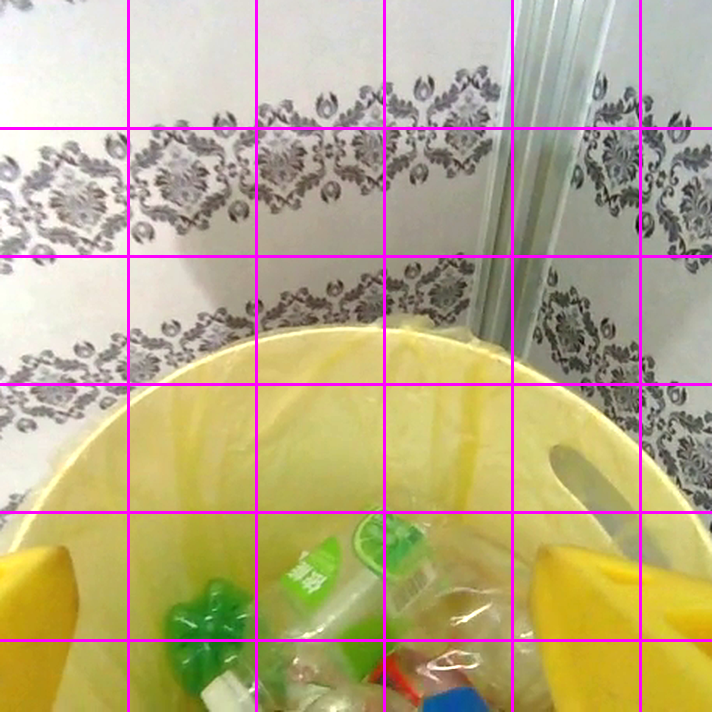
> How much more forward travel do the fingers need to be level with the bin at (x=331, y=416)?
Estimated 222 mm.
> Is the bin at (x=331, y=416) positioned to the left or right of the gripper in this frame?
Right for the bin at (x=331, y=416).
